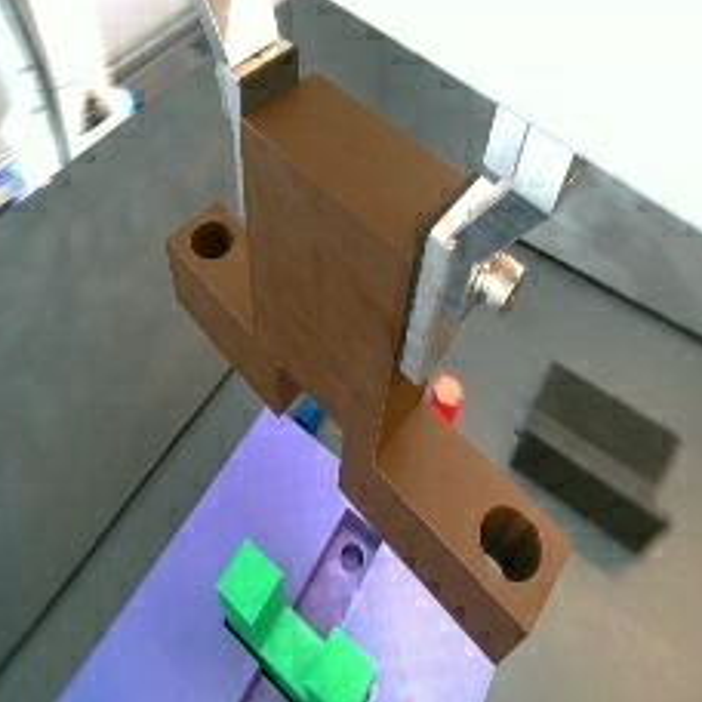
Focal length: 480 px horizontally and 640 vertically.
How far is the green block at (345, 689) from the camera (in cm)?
25.7
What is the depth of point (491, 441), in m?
0.469
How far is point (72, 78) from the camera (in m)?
0.516
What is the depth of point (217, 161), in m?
0.506
